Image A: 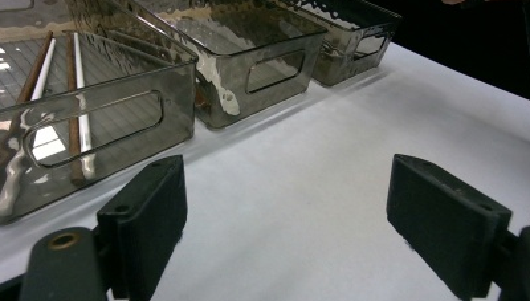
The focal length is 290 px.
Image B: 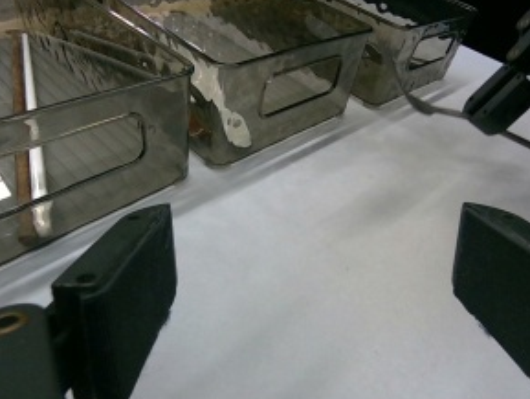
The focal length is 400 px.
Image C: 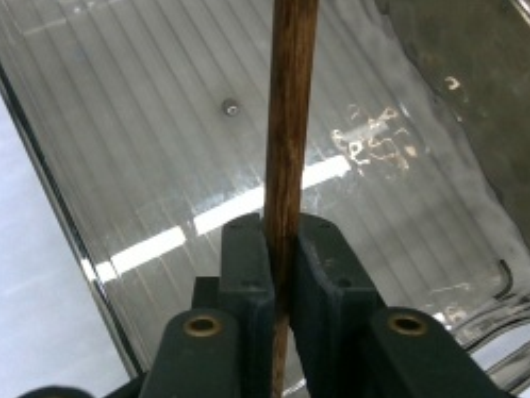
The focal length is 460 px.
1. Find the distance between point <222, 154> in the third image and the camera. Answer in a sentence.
Point <222, 154> in the third image sits about 19.9 cm away.
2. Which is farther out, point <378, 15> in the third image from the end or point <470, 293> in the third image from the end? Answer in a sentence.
That would be point <378, 15> in the third image from the end.
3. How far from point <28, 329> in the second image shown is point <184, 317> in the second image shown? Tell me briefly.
Around 13.5 cm, point to point.
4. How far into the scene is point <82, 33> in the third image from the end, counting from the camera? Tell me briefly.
Estimated at 35.5 cm.
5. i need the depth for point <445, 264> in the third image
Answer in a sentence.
That's 20.2 cm.
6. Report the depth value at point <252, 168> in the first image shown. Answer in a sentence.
The camera is 24.6 cm from point <252, 168> in the first image shown.
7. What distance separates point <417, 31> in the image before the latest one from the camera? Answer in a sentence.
Its depth is about 33.1 cm.
